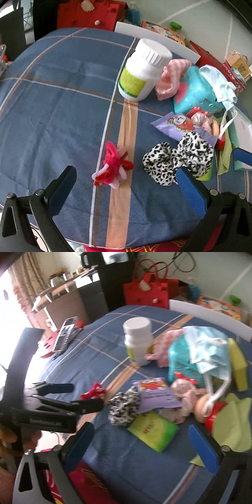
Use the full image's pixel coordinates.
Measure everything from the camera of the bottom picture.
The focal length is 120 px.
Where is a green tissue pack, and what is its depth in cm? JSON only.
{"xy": [154, 431], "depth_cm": 15.8}
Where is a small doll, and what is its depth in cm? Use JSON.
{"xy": [186, 399], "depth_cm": 17.1}
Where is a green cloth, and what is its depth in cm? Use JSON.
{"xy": [233, 426], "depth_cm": 14.1}
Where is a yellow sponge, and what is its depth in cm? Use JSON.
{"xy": [237, 364], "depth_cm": 13.6}
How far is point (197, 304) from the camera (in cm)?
42.2
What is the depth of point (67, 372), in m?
0.291
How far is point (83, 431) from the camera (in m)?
0.086
